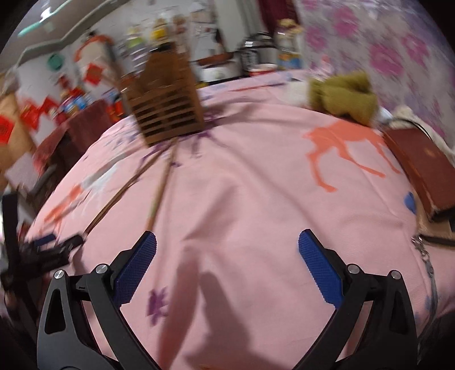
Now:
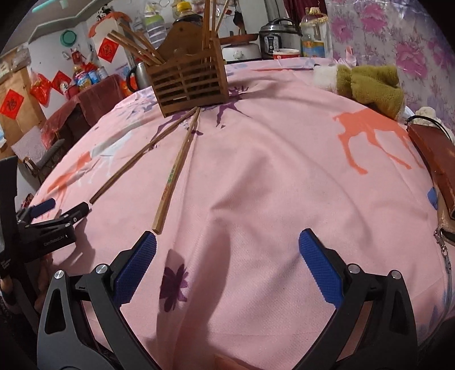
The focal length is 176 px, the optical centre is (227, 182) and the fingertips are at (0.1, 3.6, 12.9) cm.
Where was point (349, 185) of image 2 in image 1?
[315, 205]
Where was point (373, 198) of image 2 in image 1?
[341, 215]
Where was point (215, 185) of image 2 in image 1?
[189, 217]
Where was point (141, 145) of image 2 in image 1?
[126, 178]
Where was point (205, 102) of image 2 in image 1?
[183, 131]
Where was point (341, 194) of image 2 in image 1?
[306, 216]
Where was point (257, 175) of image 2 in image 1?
[225, 205]
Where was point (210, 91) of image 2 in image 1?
[187, 120]
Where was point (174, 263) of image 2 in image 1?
[156, 287]
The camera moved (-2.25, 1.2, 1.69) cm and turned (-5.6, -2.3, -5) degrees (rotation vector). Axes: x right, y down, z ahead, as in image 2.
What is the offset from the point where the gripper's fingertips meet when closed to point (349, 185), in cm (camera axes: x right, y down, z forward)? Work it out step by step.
In image 1: (315, 205)
Lens distortion: too large to triangulate
Estimated depth ≈ 12.8 cm
Right of the camera ≈ 10.8 cm
Down from the camera ≈ 0.2 cm
Offset = (right, down, depth) − fingertips = (10.8, 0.2, 12.8) − (0.1, 3.6, 12.9) = (10.7, -3.4, -0.1) cm
Would the fingertips close on that exact spot? no
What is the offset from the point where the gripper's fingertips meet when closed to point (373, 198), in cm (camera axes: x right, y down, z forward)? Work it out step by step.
In image 1: (341, 215)
Lens distortion: too large to triangulate
Estimated depth ≈ 11.2 cm
Right of the camera ≈ 12.6 cm
Down from the camera ≈ 1.4 cm
Offset = (right, down, depth) − fingertips = (12.6, 1.4, 11.2) − (0.1, 3.6, 12.9) = (12.5, -2.2, -1.7) cm
Would the fingertips close on that exact spot? no
